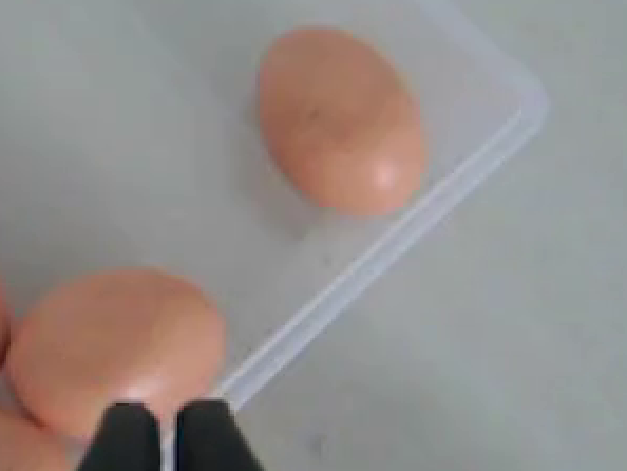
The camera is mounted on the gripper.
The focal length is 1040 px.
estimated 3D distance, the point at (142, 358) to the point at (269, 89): 0.09 meters.
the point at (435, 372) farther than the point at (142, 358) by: 0.06 meters.
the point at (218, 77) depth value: 0.32 meters.
